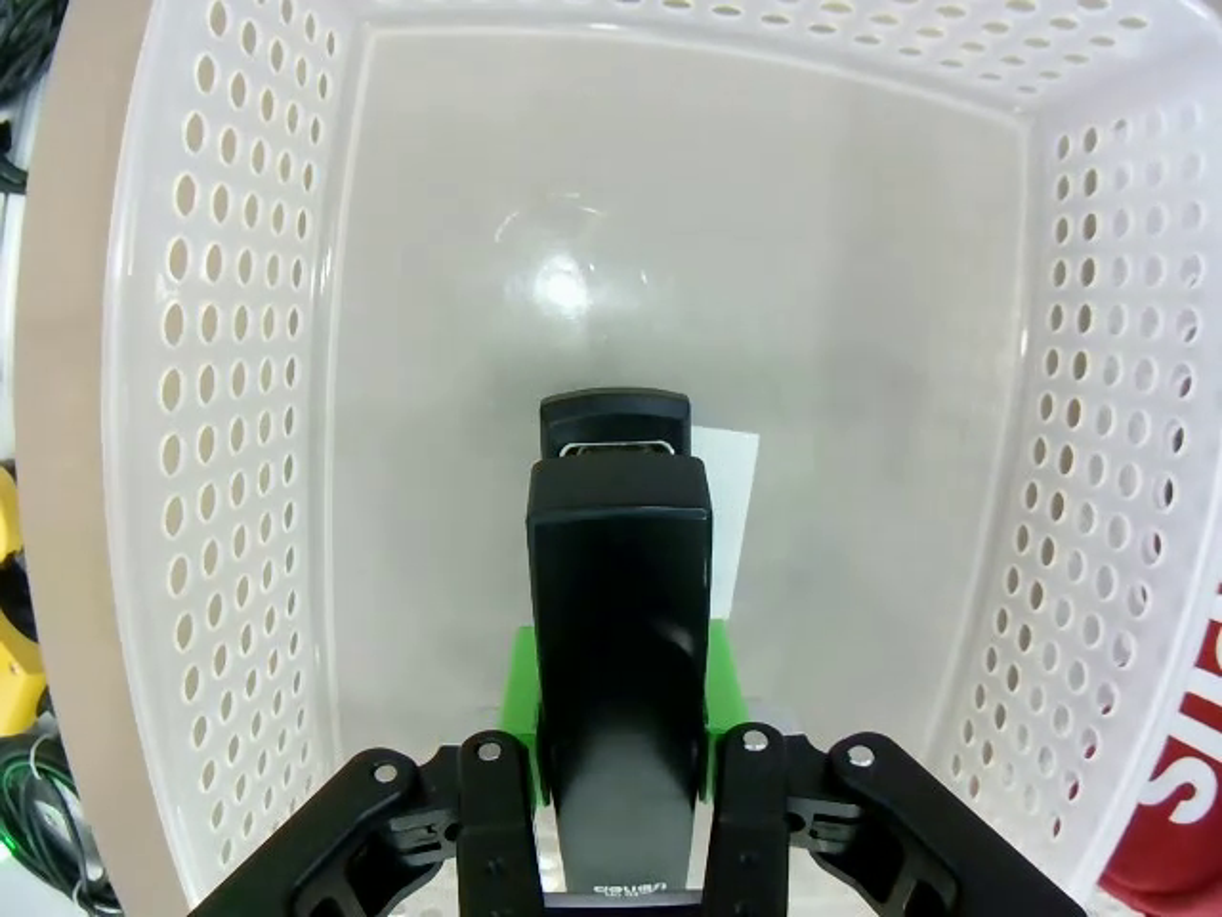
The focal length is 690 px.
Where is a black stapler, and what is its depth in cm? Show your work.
Pixel: (615, 633)
Endpoints: (535, 640), (707, 640)
Apparent size = 707 − 535 = 172 px
Actual size ≈ 2.7 cm
Distance = focal length × actual size / apparent size = 690 × 2.7 / 172 = 10.8 cm
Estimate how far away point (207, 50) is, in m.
0.10
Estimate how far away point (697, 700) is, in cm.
11.2
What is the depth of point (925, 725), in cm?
18.8
